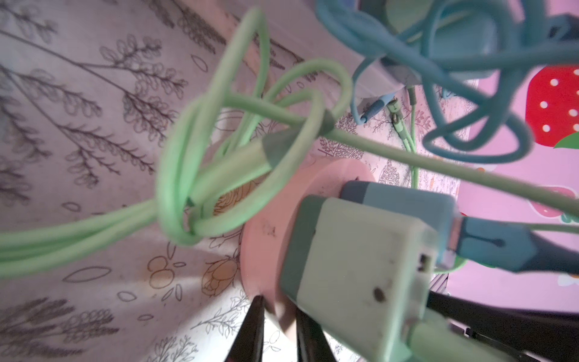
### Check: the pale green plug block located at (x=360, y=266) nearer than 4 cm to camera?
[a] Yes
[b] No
[b] No

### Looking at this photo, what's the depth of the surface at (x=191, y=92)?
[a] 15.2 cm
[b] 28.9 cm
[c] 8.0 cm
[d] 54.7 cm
[c] 8.0 cm

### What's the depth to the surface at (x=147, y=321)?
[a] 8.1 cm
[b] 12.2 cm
[a] 8.1 cm

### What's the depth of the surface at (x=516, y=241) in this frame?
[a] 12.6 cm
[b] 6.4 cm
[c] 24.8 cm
[b] 6.4 cm

